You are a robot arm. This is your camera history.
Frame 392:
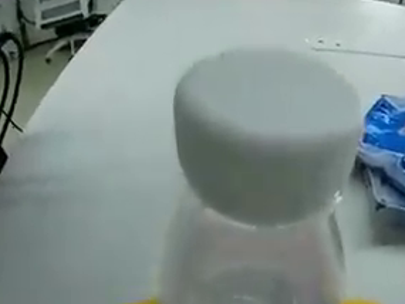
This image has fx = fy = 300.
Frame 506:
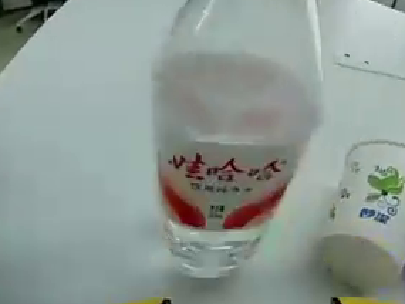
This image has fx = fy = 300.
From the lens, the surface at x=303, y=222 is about 19.5 cm away.
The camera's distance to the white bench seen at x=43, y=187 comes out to 20.0 cm.
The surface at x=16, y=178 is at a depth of 20.3 cm.
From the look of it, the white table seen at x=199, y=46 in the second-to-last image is 50.9 cm from the camera.
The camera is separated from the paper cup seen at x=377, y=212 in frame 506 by 13.5 cm.
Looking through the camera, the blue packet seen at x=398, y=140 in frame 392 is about 25.6 cm away.
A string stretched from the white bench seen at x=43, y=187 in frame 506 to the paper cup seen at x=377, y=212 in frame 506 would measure 21.9 cm.
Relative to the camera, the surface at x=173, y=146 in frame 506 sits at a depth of 8.6 cm.
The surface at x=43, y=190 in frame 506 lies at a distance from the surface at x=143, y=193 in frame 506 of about 7.8 cm.
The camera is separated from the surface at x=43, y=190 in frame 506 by 19.7 cm.
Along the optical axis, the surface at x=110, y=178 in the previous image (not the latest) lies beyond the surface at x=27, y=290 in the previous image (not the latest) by 8.6 cm.
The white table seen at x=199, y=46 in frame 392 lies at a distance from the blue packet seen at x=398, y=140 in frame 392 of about 36.7 cm.
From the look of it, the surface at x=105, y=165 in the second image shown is 21.8 cm from the camera.
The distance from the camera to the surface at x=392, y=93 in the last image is 34.9 cm.
